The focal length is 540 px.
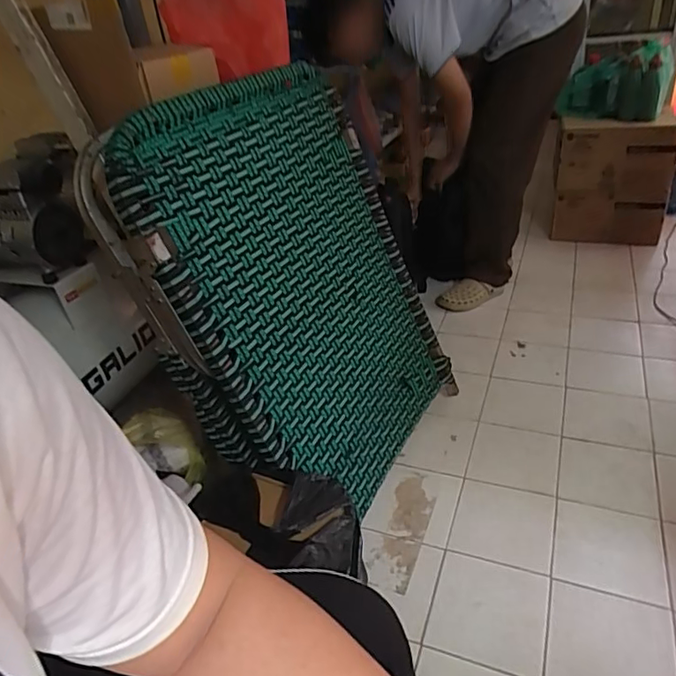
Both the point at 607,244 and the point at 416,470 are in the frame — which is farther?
the point at 607,244

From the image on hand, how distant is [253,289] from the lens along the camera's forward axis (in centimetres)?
92.6

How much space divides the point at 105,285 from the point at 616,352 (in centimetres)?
150.5

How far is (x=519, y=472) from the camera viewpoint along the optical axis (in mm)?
1272

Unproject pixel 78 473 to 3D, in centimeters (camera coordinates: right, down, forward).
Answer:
(-12.0, 6.3, 24.9)

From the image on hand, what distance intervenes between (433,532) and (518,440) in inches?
14.59

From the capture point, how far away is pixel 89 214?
81.8cm

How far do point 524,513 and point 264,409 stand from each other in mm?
651

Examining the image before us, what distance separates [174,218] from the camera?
0.812 m

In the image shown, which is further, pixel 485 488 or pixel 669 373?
pixel 669 373

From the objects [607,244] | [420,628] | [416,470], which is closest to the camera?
[420,628]

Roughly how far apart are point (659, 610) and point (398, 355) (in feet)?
2.324

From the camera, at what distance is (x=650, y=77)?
232.7 cm

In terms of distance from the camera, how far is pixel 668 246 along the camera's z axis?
2.364 m

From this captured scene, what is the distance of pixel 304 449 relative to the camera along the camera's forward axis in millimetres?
979

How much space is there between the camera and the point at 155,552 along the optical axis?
303mm

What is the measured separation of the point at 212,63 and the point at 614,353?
4.637 ft

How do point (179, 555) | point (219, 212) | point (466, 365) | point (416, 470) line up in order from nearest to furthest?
point (179, 555) → point (219, 212) → point (416, 470) → point (466, 365)

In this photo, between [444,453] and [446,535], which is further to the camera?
[444,453]

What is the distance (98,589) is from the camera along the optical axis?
27.3 cm

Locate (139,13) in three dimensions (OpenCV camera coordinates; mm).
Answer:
(-631, -1033, 1707)

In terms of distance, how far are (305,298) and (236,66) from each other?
648 mm

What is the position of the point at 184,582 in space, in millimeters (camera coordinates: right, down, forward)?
(-93, 148, 324)
